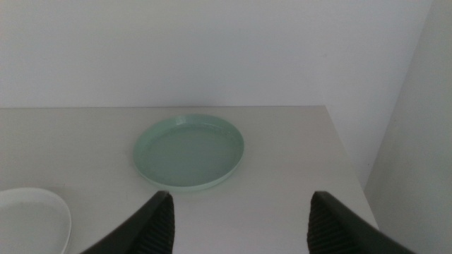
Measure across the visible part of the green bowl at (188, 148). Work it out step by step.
Actual span: about 18.0 cm
Edges: (133, 152), (242, 152)
Span in the image = 242 - 133 = 109 px
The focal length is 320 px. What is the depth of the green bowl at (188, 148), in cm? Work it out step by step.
Depth = focal length * actual span / span in the image = 320 * 18.0 / 109 = 52.8 cm
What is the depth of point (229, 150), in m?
0.546
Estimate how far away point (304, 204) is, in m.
0.451
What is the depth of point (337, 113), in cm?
67.1
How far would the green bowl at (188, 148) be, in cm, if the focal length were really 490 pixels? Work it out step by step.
Depth = focal length * actual span / span in the image = 490 * 18.0 / 109 = 80.9 cm
